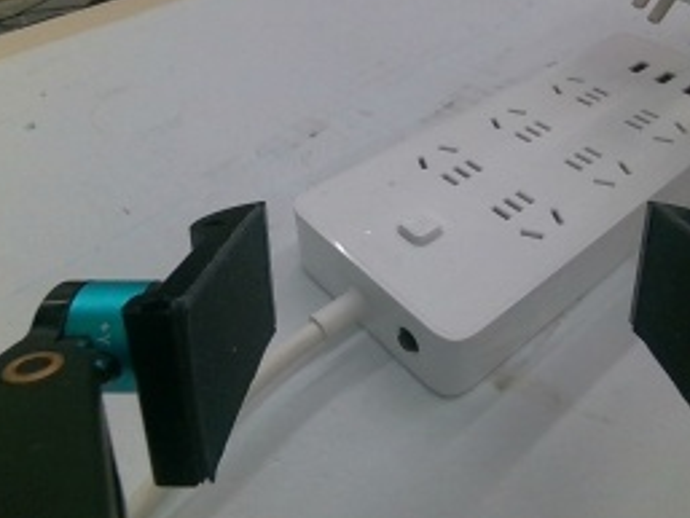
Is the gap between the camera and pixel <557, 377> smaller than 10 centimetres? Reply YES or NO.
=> NO
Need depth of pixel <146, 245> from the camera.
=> Depth: 24.7 centimetres.
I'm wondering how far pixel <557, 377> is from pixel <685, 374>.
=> 10.1 centimetres or so.
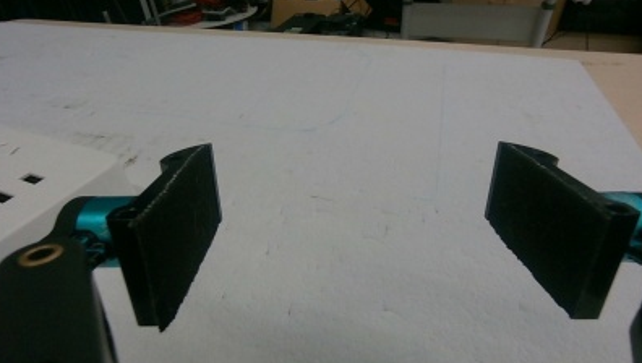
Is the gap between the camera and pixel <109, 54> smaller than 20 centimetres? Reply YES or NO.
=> NO
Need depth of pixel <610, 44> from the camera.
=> Depth: 199.8 centimetres.
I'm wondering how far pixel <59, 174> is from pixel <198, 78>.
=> 19.4 centimetres or so.
